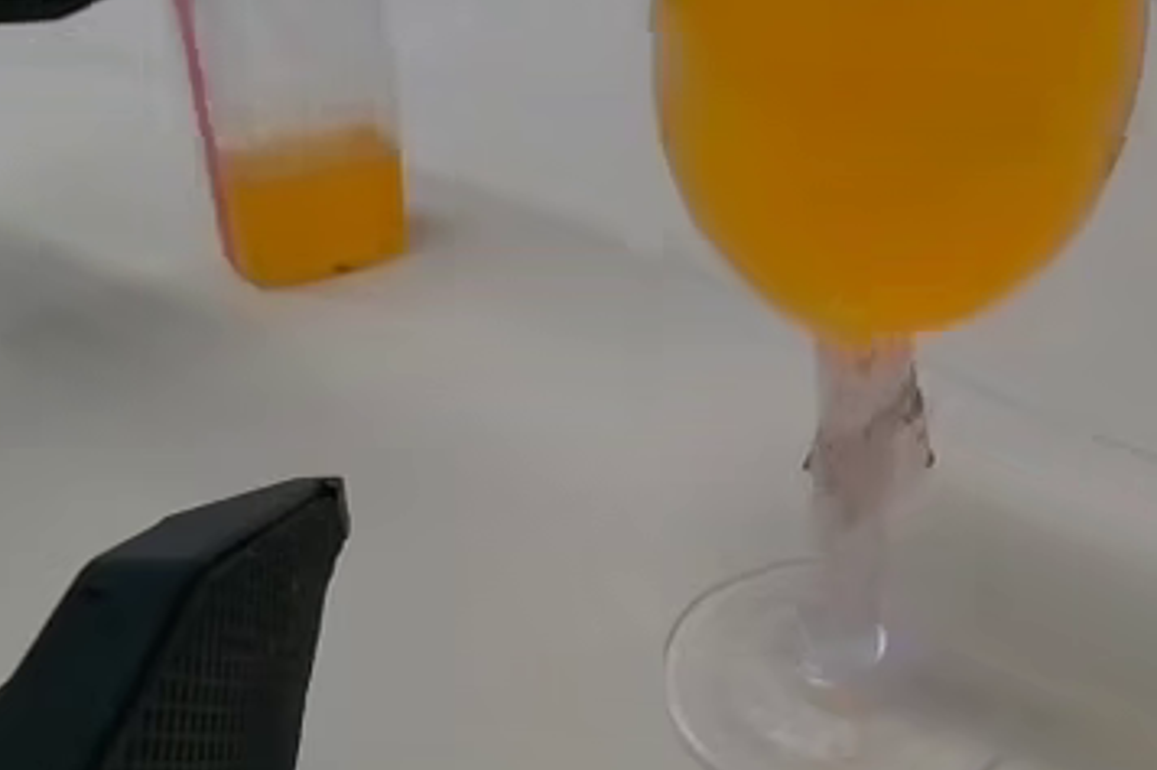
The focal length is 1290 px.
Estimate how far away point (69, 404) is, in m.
0.342
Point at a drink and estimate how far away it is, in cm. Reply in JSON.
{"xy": [898, 37], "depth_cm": 15.7}
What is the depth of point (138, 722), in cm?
6.5
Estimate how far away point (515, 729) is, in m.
0.246
